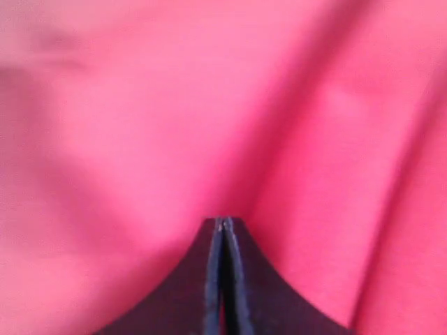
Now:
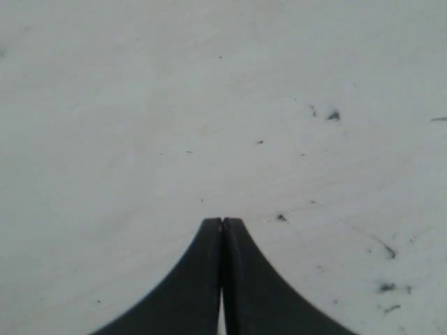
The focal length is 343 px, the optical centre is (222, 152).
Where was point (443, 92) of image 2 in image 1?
[25, 237]
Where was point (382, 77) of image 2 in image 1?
out of view
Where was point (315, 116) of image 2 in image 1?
out of view
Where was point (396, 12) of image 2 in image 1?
out of view
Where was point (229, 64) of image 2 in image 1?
out of view
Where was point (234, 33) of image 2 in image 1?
out of view
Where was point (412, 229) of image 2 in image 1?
out of view
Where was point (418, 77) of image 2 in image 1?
out of view
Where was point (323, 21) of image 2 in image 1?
out of view
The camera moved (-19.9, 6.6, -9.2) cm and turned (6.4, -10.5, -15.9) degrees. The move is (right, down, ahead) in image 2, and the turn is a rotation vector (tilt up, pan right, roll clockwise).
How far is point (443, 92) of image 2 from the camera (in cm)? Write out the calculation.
In image 1: (25, 237)
Lens distortion: small
Without the rotation = (25, 237) rotated by (-6.4, 10.5, 15.9) degrees = (78, 223)
Parallax in x = 78 − 443 = -365 px
Pixels from centre = 78 − 222 = -144 px
Depth = (focal length × move right − pixels from centre × move ahead) ÷ parallax = (343 × (-19.9) − (-144) × (-9.2)) ÷ (-365) = (-6825.7 − 1324.8) ÷ (-365) = -8150.5 ÷ (-365) = 22.3 cm
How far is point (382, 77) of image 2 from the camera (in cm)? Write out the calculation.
In image 1: out of view, so can't triangulate
Estimated depth ≈ 22.7 cm
